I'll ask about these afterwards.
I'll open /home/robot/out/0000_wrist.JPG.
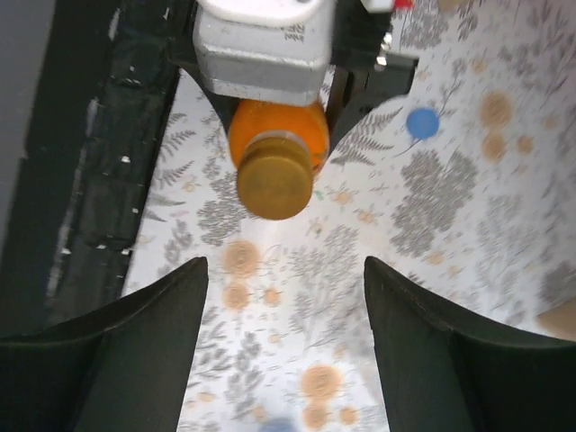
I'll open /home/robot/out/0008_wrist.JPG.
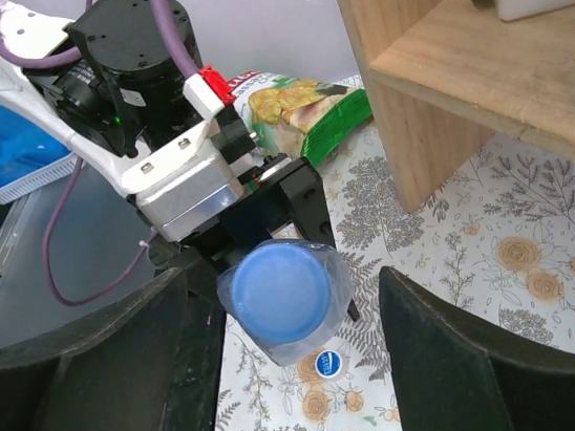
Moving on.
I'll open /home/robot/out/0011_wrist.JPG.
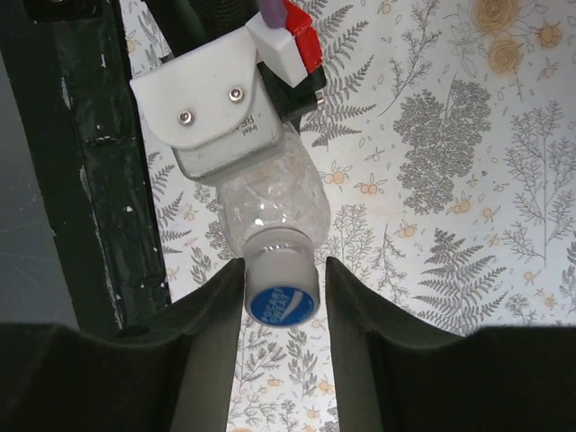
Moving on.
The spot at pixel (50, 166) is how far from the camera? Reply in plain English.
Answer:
That's 14.7in.
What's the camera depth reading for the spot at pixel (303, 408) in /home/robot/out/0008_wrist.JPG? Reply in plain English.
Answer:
16.2in or so.
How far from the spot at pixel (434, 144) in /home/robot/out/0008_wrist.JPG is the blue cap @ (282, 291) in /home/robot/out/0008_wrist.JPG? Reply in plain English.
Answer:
Best guess: 14.6in.
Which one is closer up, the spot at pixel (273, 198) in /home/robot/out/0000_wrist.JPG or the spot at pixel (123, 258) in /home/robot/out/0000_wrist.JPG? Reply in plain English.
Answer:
Should be the spot at pixel (273, 198) in /home/robot/out/0000_wrist.JPG.
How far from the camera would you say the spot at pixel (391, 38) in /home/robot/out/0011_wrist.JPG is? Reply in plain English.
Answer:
12.5in from the camera.
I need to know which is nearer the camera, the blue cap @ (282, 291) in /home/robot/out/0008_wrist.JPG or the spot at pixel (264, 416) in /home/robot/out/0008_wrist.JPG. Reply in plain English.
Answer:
The blue cap @ (282, 291) in /home/robot/out/0008_wrist.JPG is nearer the lens.
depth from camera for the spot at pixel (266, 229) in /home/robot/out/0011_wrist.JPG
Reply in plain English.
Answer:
That's 5.9in.
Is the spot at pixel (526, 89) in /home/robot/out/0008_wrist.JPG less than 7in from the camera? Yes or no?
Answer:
No
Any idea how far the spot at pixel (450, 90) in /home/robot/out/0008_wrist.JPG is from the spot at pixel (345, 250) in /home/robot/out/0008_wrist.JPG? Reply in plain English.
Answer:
Roughly 10.0in.
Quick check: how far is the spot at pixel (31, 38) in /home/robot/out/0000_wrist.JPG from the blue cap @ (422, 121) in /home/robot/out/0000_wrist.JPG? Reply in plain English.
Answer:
They're about 15.7in apart.
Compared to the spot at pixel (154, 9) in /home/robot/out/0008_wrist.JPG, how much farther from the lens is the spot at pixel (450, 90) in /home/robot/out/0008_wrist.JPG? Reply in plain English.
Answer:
4.2in, approximately.
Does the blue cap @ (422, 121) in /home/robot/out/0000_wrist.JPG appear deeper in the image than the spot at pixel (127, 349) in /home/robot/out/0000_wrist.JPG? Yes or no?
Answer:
Yes
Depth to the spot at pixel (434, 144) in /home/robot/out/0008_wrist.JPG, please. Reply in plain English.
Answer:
17.5in, roughly.
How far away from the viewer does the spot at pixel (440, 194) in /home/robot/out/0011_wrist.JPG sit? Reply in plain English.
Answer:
Depth: 14.0in.
